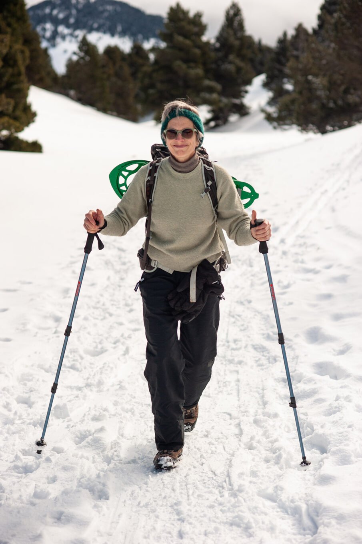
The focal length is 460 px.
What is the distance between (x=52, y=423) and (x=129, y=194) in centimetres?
185

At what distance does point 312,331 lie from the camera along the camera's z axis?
499 centimetres

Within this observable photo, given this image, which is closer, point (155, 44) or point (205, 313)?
point (205, 313)

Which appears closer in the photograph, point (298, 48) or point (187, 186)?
point (187, 186)

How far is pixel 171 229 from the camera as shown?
2992mm

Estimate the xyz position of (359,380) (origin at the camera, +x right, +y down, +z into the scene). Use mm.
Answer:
(1469, 893, 3814)

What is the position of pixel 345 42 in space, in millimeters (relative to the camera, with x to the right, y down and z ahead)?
(6910, -9682, 19469)

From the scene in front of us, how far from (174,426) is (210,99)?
35917mm

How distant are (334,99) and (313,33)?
76.7 ft

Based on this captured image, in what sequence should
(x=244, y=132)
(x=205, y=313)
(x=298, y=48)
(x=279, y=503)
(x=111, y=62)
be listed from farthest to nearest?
(x=111, y=62) > (x=298, y=48) > (x=244, y=132) > (x=205, y=313) > (x=279, y=503)

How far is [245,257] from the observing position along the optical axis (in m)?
7.61

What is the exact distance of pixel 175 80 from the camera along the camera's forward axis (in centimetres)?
3666

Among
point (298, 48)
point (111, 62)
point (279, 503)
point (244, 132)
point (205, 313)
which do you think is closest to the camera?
point (279, 503)

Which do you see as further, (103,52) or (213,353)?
(103,52)

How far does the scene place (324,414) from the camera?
3.45 meters

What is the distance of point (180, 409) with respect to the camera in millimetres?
3031

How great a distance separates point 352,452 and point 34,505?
6.39ft

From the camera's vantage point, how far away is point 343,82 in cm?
2075

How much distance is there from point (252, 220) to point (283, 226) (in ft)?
19.8

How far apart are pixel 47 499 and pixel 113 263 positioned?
501 centimetres

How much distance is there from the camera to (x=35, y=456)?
10.2ft

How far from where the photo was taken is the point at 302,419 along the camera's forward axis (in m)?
3.44

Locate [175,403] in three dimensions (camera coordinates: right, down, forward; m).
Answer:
(-0.03, 0.85, 3.00)
